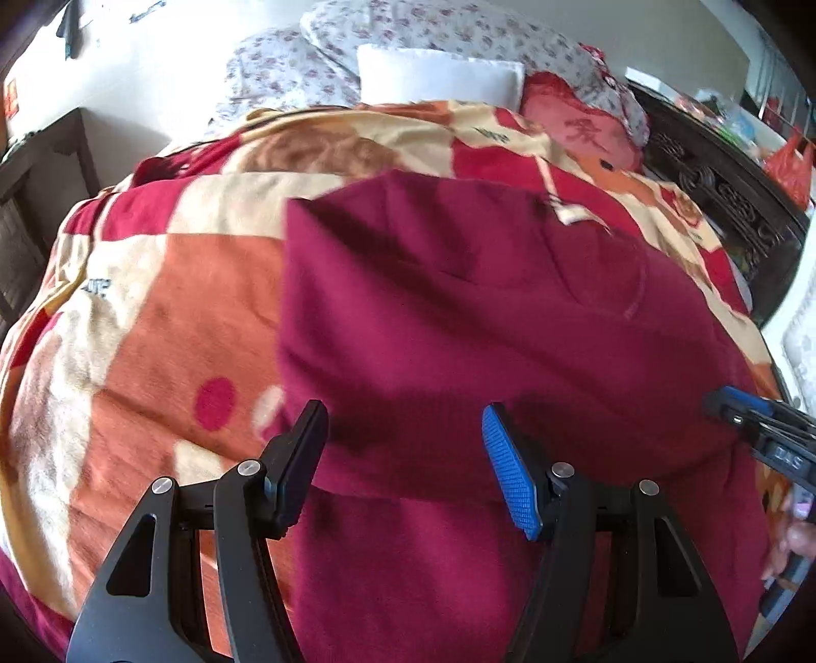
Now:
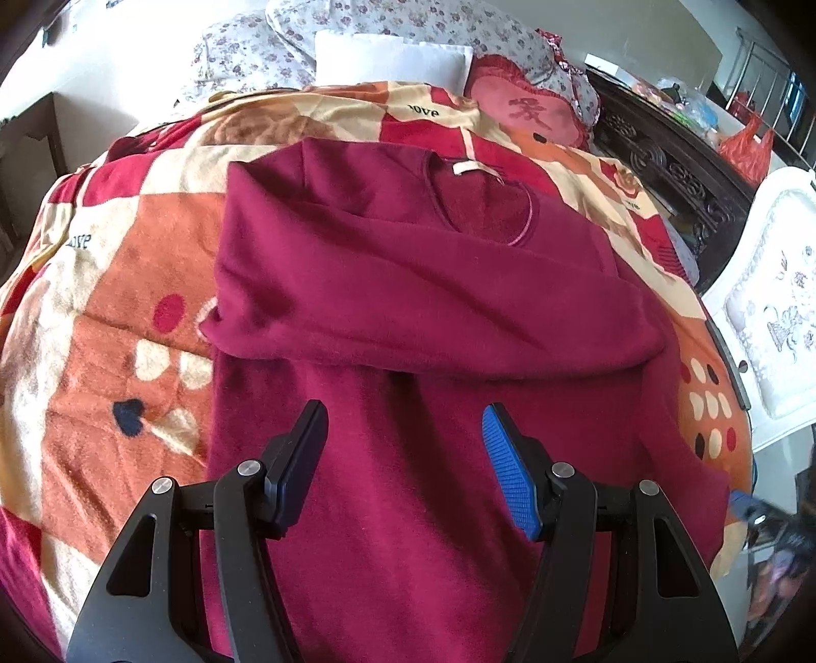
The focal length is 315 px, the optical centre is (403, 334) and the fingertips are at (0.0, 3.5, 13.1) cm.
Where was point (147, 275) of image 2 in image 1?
[182, 346]
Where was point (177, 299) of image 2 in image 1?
[225, 385]
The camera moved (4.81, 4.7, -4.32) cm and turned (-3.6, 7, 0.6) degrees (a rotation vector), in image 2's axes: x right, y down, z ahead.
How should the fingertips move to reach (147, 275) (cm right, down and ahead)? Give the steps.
Match in image 1: (182, 346)
Lens distortion: too large to triangulate
Depth ≈ 18.9 cm
Right of the camera ≈ -20.8 cm
Down from the camera ≈ -4.7 cm
From the fingertips = (right, down, depth) − fingertips = (-20.8, -4.7, 18.9) − (0.0, 3.5, 13.1) = (-20.8, -8.2, 5.8) cm
Between the fingers? no
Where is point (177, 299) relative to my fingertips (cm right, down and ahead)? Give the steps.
Match in image 1: (225, 385)
Lens distortion: too large to triangulate
Depth ≈ 19.0 cm
Right of the camera ≈ -16.9 cm
Down from the camera ≈ -2.6 cm
From the fingertips = (right, down, depth) − fingertips = (-16.9, -2.6, 19.0) − (0.0, 3.5, 13.1) = (-16.9, -6.1, 5.9) cm
Between the fingers? no
